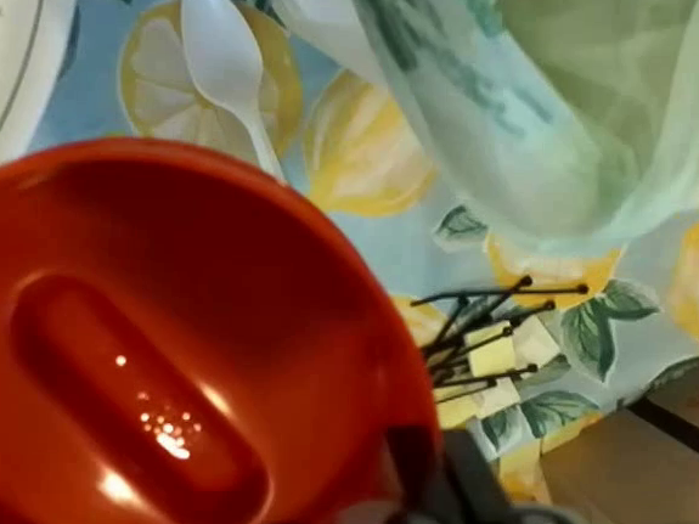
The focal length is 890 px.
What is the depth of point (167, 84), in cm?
36.7
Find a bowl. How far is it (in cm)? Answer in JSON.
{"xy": [77, 432], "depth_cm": 20.7}
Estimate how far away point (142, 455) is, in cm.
21.2
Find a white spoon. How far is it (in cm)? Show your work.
Location: (221, 50)
Edge pixels: (197, 90), (263, 74)
Span in the image = sqrt((263 - 197)^2 + (90 - 74)^2) = 68 px
Real span: about 2.8 cm
Distance = focal length * real span / span in the image = 890 * 2.8 / 68 = 36.6 cm
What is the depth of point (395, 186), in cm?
40.6
